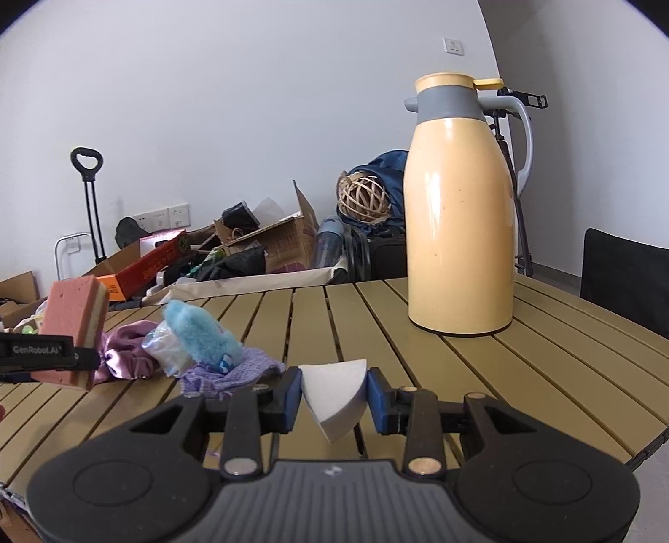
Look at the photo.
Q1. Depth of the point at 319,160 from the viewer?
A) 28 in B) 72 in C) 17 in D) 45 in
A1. D) 45 in

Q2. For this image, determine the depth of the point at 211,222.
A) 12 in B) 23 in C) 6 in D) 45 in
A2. D) 45 in

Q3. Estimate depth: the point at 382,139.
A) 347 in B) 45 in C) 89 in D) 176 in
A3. B) 45 in

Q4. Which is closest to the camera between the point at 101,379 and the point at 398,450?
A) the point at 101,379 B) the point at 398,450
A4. B) the point at 398,450

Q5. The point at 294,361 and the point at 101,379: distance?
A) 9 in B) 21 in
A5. A) 9 in

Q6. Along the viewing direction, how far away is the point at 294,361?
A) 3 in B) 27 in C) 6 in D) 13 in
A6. D) 13 in

